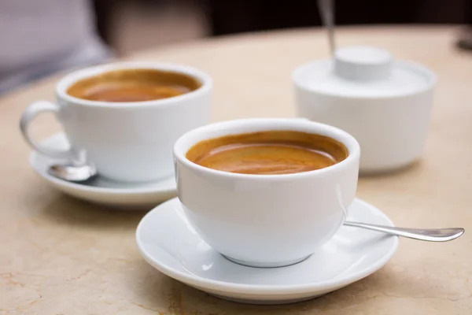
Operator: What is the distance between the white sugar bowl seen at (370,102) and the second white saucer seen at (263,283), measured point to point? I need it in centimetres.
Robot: Roughly 19.7 cm.
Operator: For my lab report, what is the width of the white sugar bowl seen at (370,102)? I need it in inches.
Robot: Roughly 3.9 in.
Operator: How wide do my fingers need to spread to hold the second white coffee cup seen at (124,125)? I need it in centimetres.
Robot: Roughly 7.9 cm.
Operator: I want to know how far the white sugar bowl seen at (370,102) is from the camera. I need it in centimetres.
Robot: Roughly 71.1 cm.
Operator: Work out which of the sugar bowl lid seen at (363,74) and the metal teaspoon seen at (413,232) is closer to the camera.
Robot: The metal teaspoon.
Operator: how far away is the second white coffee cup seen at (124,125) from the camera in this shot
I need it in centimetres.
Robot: Roughly 68.0 cm.
